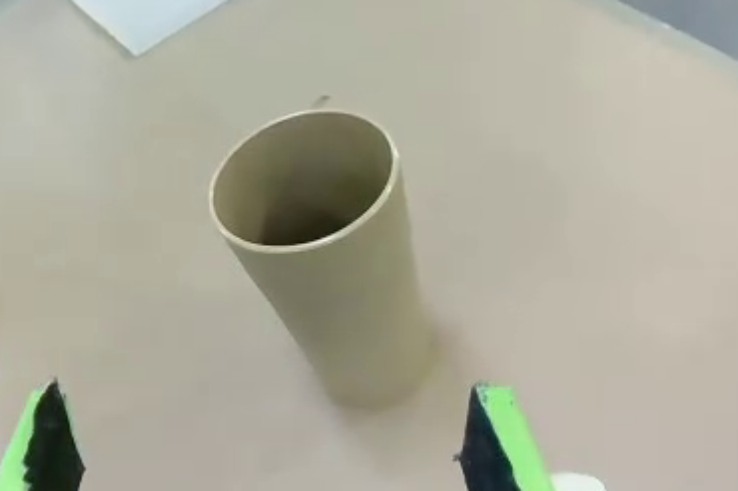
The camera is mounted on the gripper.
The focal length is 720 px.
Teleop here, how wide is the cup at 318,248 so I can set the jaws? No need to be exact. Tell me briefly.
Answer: 8 centimetres
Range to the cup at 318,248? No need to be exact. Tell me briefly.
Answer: Looks like 29 centimetres.
